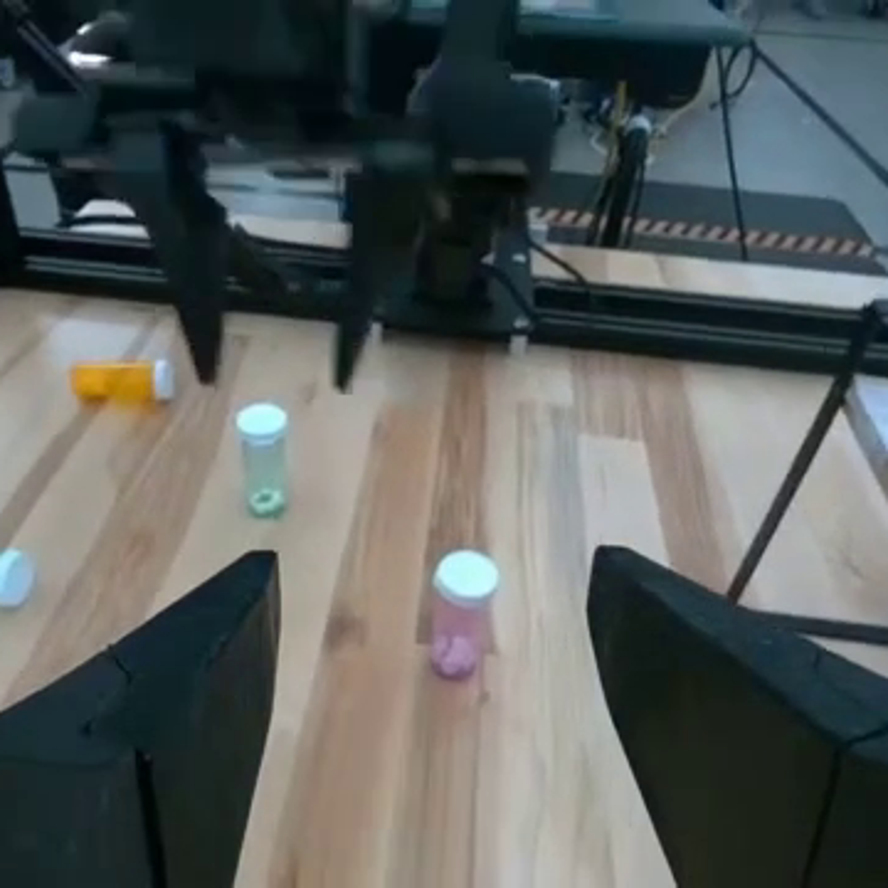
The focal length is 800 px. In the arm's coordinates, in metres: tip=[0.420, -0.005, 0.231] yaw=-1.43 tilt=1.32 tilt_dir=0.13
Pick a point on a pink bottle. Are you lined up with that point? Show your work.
Pink bottle: at (464, 575)
Spot straight below the gripper: below the image
Offset right in the image ~ 0.041 m
Offset up in the image ~ 0.168 m
Image right, in the arm's axes = (cos(yaw), sin(yaw)) = (cos(-1.43), sin(-1.43)) = (0.140, -0.990)
Image up, in the arm's axes = (-sin(yaw), cos(yaw)) = (0.990, 0.140)
Move = offset right * image right + offset up * image up = 0.041 * (0.140, -0.990) + 0.168 * (0.990, 0.140) = (0.172, -0.017) m
Goal = tip + move = (0.420, -0.005) + (0.172, -0.017) = (0.592, -0.022) m
Length of the move = sqrt(0.172**2 + (-0.017)**2) = 0.173 m
Lined up (within 0.02 m)? 0.173 >= 0.02, so no
